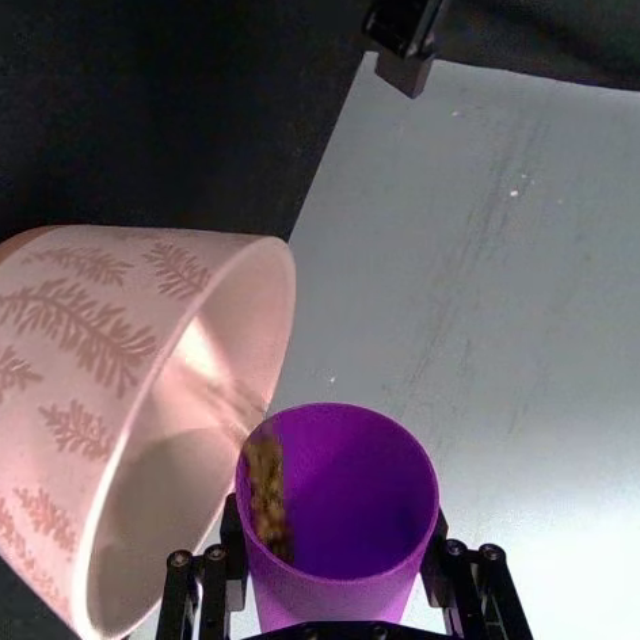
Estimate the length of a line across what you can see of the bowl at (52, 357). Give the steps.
Physical span ≈ 10.2 cm
Edges: (7, 563), (160, 229)
Span in the image = √((160 − 7)² + (563 − 229)²) = 367 px
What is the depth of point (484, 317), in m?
0.705
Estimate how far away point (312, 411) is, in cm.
15.6
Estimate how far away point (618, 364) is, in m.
0.670
